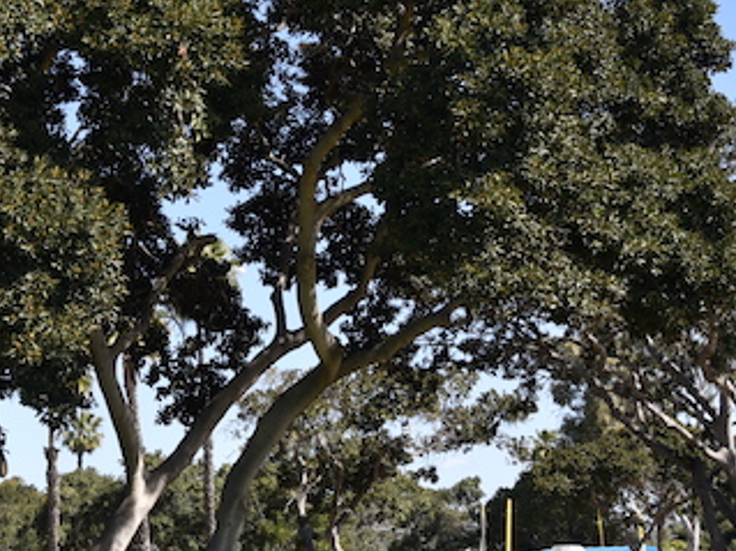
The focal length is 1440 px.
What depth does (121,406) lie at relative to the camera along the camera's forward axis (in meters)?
18.9

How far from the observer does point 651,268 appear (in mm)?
17389

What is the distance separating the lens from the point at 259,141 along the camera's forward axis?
1940cm

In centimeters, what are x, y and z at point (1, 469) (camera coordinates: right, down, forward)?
(-473, 252, 1836)

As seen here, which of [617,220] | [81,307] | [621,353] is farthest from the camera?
[621,353]

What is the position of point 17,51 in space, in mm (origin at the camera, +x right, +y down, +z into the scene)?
(-3687, -2366, 14838)

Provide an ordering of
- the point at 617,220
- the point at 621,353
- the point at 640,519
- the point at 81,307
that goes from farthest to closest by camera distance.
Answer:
1. the point at 640,519
2. the point at 621,353
3. the point at 617,220
4. the point at 81,307

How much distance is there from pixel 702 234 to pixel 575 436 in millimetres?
65064

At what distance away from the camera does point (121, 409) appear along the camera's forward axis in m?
18.9

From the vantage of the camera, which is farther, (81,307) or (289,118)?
(289,118)

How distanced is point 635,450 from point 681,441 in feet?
93.4

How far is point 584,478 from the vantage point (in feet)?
193

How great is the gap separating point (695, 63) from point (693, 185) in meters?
2.84

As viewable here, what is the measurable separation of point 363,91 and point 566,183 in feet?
8.73

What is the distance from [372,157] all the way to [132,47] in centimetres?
449

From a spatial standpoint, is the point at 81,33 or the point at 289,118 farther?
the point at 289,118

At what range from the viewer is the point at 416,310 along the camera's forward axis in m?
21.3

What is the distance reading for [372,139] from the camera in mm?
17723

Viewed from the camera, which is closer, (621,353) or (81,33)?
(81,33)

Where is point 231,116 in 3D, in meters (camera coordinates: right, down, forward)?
(-1.61, -1.89, 17.03)

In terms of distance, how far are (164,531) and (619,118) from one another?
5747 cm

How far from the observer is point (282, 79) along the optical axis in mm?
19061

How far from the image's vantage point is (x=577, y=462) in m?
57.9
